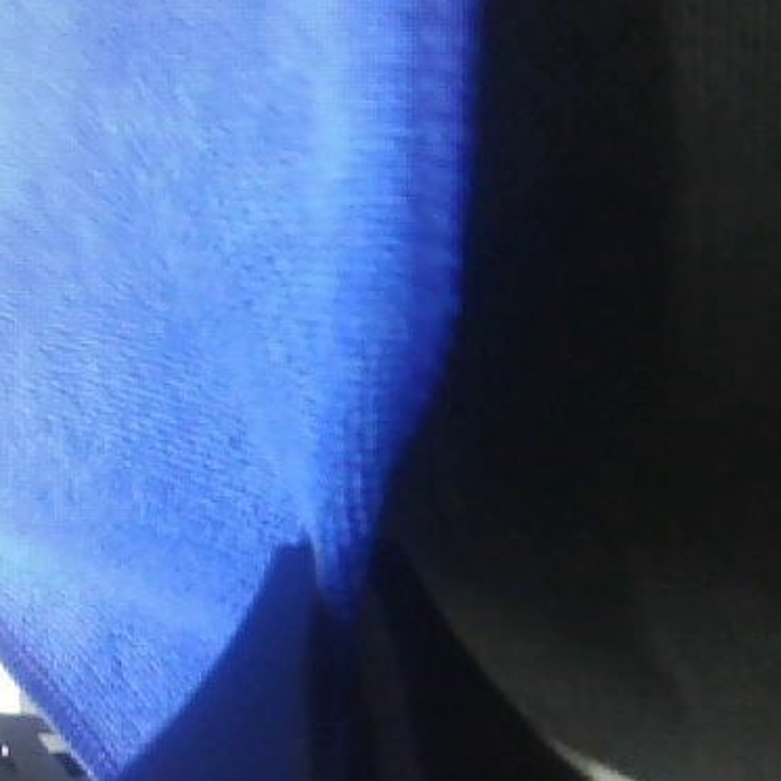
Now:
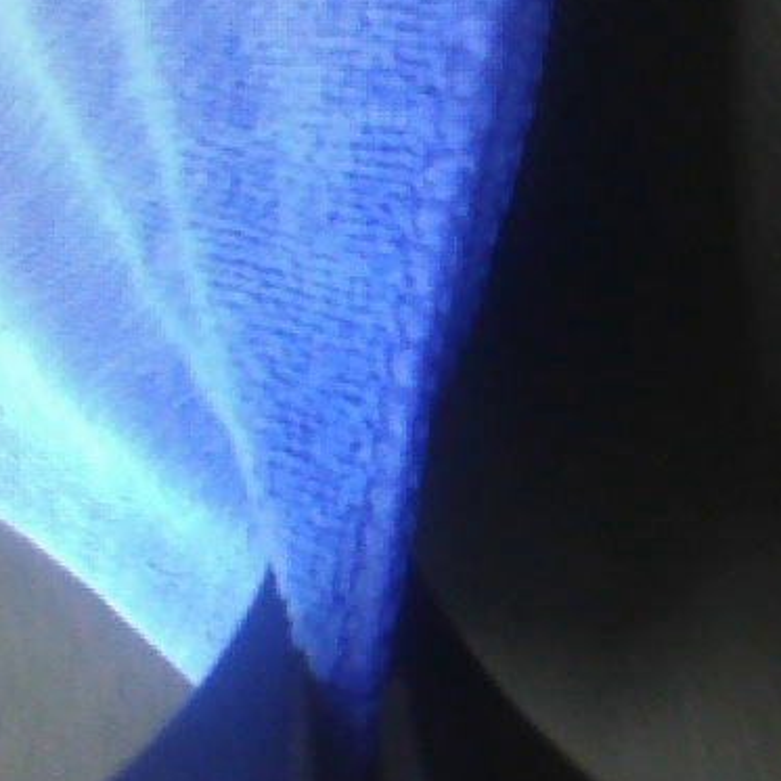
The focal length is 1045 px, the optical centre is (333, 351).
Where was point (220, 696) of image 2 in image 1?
on the gripper
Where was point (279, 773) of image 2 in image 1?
on the gripper
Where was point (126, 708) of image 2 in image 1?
out of view
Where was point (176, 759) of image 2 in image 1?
on the gripper
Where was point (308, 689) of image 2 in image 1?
on the gripper
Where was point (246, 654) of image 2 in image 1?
on the gripper
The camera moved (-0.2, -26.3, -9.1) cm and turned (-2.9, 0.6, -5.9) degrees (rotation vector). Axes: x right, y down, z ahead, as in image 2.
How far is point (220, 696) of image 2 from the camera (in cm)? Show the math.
In image 1: it moves with the camera, so can't triangulate
Depth: about 8.4 cm
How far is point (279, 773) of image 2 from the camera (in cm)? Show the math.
In image 1: it moves with the camera, so can't triangulate
Depth: about 7.3 cm
